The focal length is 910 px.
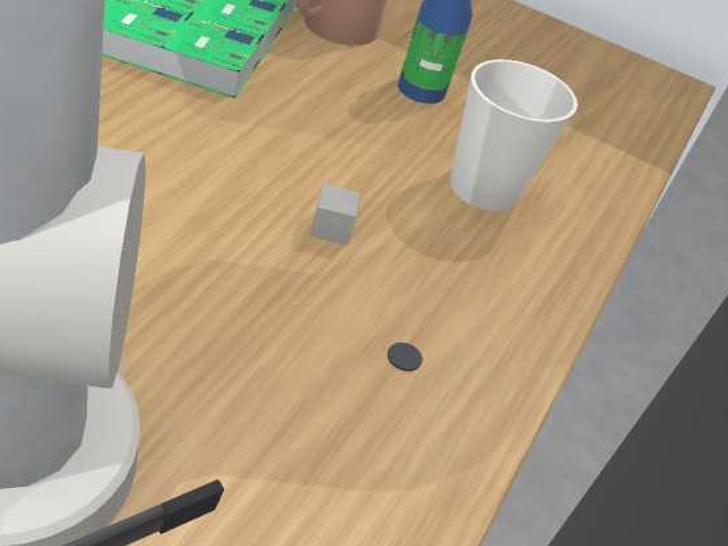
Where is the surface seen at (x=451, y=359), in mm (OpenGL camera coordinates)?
(59, -59, -625)

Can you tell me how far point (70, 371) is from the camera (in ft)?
1.196

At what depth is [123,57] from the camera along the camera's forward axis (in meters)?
0.792

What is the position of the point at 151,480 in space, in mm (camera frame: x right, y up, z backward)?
(-119, -116, -503)

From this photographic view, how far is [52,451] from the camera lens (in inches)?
17.32

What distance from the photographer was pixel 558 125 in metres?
0.695

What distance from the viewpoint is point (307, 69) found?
852mm

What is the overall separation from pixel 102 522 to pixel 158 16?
50.2 cm

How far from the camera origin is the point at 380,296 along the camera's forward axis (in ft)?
2.144

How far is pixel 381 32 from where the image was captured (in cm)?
93.5

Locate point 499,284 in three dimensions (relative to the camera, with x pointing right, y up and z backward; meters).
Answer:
(0.101, -0.008, -0.692)

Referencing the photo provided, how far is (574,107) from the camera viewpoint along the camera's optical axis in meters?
0.708

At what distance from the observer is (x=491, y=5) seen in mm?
1034
